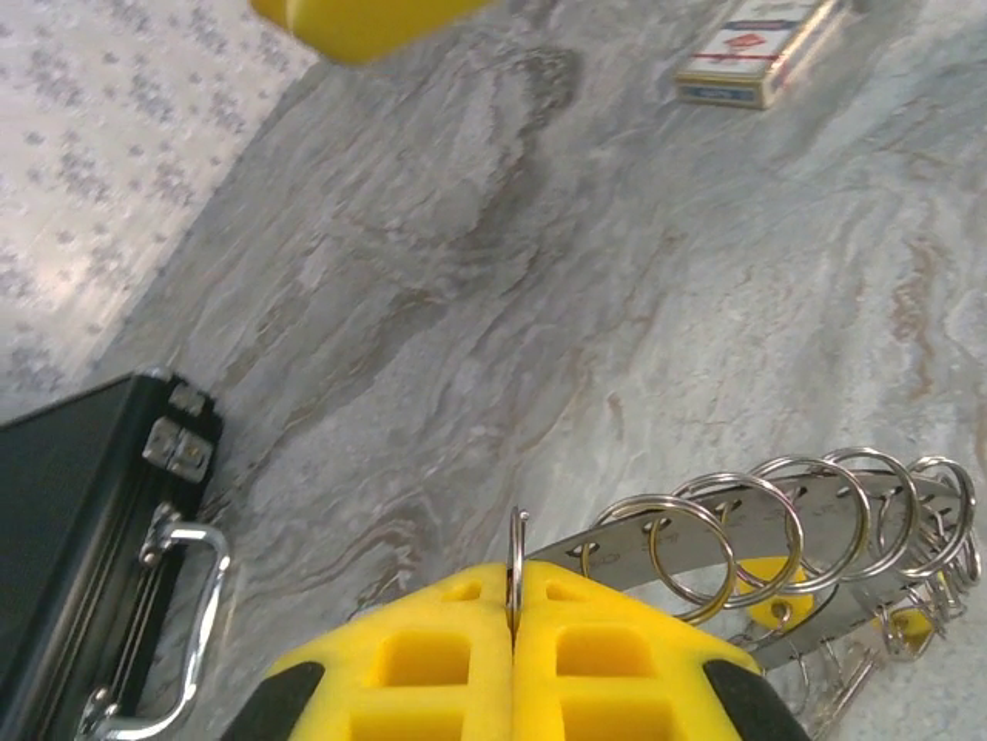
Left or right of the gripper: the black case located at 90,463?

I'm going with left.

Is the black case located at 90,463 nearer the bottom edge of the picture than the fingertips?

No.

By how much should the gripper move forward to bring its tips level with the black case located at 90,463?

Approx. 20.7 cm.

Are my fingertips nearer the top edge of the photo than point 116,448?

No.

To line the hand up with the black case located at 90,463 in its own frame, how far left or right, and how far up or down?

It's 23.3 cm to the left and 11.8 cm down in the gripper's frame.

